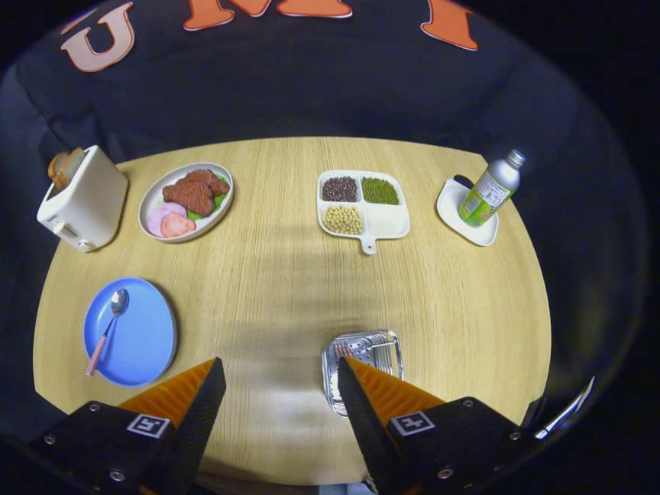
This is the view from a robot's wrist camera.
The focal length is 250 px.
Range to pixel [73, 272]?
31.4 cm
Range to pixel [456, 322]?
33.1 cm
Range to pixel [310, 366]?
28.7 cm
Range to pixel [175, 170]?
41.5 cm
